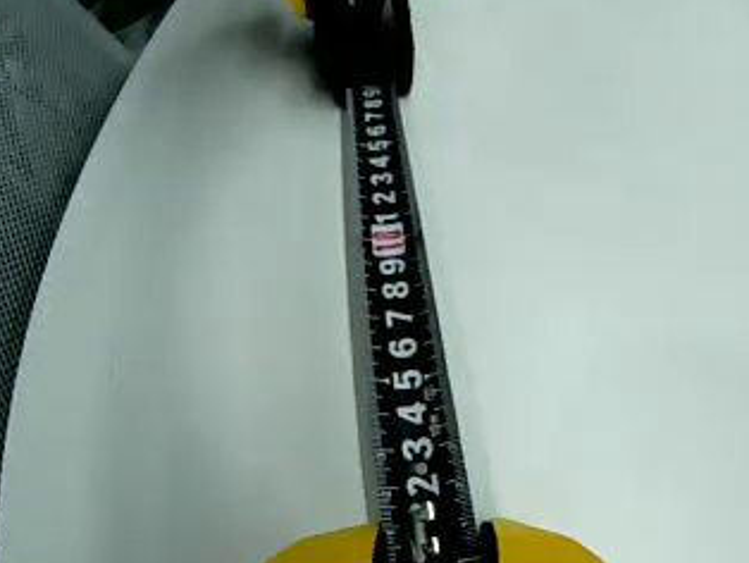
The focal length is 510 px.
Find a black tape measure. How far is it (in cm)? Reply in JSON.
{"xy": [425, 516], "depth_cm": 11.5}
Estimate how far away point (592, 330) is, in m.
0.157
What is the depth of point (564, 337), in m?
0.156
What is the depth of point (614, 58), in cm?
23.8
